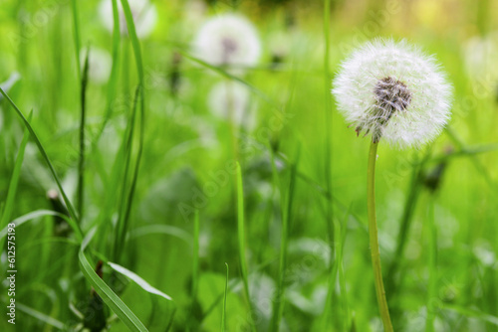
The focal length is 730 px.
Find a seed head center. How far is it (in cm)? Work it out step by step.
Position in the image: (391, 95)
Endpoints: (378, 81), (404, 109)
Size in pixels = √((404 - 378)² + (109 - 81)²) = 38 px
Real size ≈ 1.4 cm
Depth = focal length · real size / size in pixels = 730 · 1.4 / 38 = 26.9 cm
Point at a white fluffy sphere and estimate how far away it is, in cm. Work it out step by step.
Position in the image: (393, 93)
Endpoints: (341, 66), (446, 121)
Size in pixels = √((446 - 341)² + (121 - 66)²) = 119 px
Real size ≈ 4.3 cm
Depth = focal length · real size / size in pixels = 730 · 4.3 / 119 = 26.4 cm
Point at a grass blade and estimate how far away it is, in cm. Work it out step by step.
Position in the image: (83, 135)
Endpoints: (81, 217), (89, 48)
Size in pixels = √((89 - 81)² + (217 - 48)²) = 169 px
Real size ≈ 7.4 cm
Depth = focal length · real size / size in pixels = 730 · 7.4 / 169 = 32.0 cm
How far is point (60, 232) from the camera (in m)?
0.327
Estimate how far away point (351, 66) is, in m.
0.267
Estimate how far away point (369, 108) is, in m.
0.258
